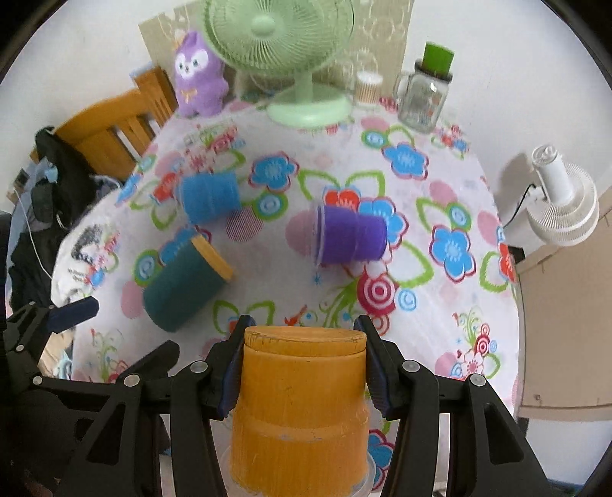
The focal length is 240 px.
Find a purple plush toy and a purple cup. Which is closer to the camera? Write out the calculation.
Purple plush toy: pixel (201, 85), depth ≈ 36.6 cm
Purple cup: pixel (347, 237), depth ≈ 23.6 cm
Compare the depths: 23.6 < 36.6
Answer: purple cup
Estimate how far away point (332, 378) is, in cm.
7.8
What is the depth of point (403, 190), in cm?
33.2
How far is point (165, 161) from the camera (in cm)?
39.2
